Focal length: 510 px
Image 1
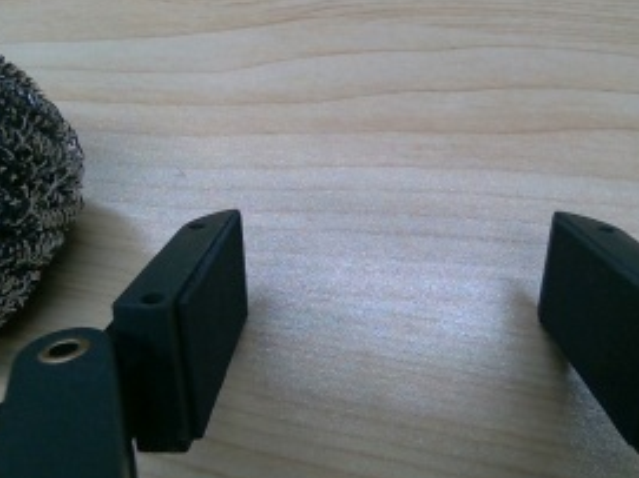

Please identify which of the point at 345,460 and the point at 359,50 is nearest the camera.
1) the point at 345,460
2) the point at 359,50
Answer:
1) the point at 345,460
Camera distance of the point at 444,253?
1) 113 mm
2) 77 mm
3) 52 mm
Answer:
1) 113 mm
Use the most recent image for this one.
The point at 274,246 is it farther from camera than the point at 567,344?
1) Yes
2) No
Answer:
1) Yes
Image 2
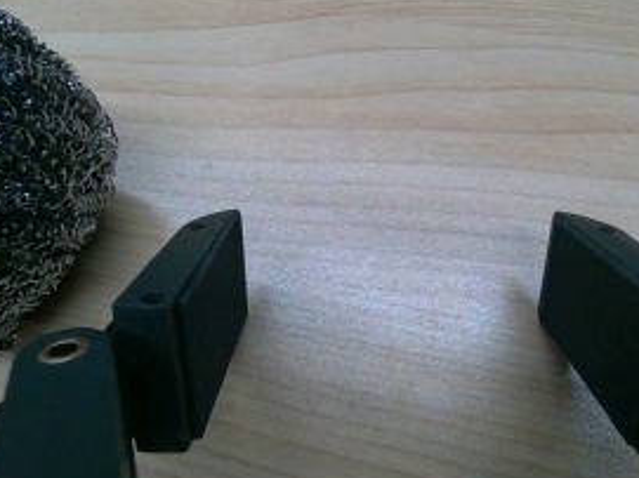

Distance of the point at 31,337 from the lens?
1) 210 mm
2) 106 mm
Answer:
2) 106 mm
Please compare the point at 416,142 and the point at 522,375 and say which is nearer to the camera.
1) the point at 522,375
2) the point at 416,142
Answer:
1) the point at 522,375
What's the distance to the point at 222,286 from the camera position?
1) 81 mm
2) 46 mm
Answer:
1) 81 mm
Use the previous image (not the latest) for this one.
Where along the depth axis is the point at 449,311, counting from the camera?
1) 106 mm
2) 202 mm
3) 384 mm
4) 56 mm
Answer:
1) 106 mm
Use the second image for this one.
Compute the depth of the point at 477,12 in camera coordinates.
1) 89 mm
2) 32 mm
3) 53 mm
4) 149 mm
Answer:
4) 149 mm
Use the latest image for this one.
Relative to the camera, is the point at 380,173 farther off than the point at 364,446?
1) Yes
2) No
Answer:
1) Yes
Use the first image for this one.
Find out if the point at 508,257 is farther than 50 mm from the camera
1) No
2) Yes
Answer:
2) Yes
